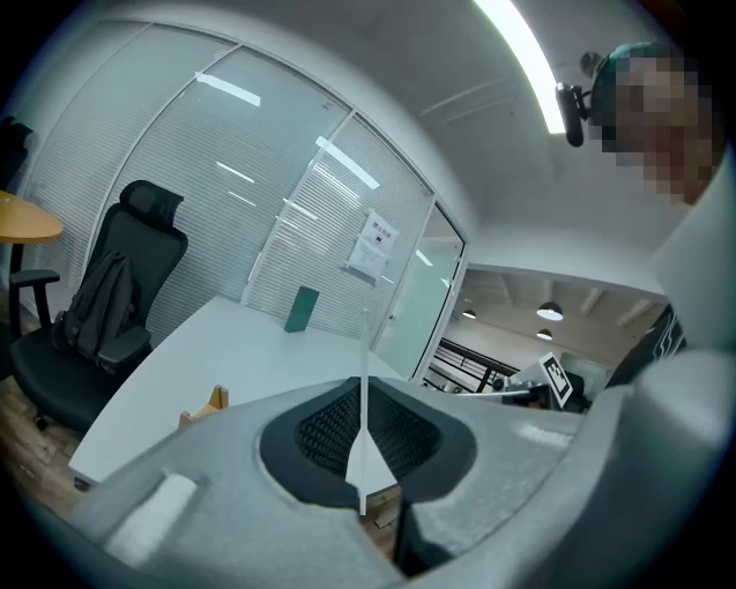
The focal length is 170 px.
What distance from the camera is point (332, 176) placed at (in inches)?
40.74

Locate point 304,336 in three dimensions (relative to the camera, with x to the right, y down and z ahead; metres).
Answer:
(-0.343, 0.230, 0.898)

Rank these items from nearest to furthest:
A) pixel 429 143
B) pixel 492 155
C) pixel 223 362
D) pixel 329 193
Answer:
pixel 223 362, pixel 329 193, pixel 429 143, pixel 492 155

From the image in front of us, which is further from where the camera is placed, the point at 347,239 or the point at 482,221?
the point at 482,221

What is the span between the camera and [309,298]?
3.048 ft

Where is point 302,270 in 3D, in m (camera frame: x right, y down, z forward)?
(-0.420, -0.151, 1.063)

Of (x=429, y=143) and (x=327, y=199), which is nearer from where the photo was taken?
(x=327, y=199)

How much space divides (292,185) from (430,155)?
149.3 cm

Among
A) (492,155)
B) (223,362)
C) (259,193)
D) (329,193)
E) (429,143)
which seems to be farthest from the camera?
(492,155)

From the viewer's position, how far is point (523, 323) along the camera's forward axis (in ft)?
13.945

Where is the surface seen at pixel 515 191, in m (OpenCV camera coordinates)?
(2.260, -1.566, 1.947)

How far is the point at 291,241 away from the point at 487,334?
6110 mm

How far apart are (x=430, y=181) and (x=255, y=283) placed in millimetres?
1758

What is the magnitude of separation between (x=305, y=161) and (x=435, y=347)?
2266 mm

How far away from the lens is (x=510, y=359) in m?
4.190

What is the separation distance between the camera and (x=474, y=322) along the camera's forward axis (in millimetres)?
5379

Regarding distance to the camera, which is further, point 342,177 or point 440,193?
point 440,193

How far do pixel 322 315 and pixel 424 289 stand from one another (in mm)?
1133

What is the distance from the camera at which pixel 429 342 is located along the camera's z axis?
205.3 cm

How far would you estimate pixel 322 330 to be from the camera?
116.7 centimetres

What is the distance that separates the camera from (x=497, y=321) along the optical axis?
4808mm

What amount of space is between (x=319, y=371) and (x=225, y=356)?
0.320 metres

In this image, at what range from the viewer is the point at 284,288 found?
1023 mm
